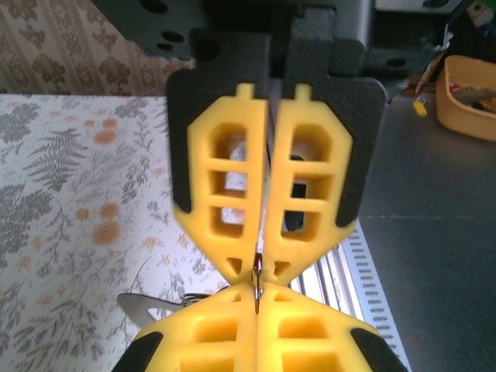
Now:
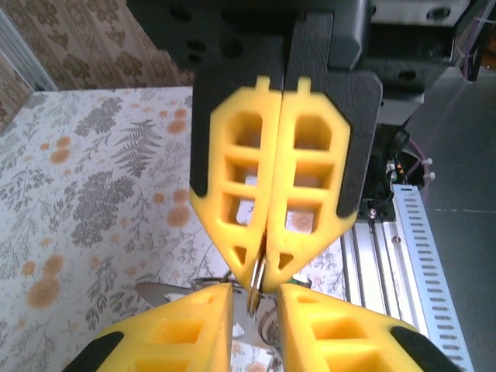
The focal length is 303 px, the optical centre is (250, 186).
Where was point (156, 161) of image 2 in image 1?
[80, 173]
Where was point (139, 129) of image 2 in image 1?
[60, 139]
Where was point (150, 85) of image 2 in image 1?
[75, 93]
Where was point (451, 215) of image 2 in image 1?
[380, 221]
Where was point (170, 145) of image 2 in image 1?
[98, 156]
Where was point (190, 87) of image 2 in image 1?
[121, 97]
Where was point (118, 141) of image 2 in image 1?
[32, 151]
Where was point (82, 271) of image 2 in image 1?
out of view
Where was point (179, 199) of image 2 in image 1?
[107, 214]
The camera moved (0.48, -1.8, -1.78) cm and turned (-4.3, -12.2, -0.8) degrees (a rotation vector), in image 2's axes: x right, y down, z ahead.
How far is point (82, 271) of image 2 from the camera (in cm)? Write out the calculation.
Match in image 1: out of view, so can't triangulate
Depth by eye ≈ 45.1 cm
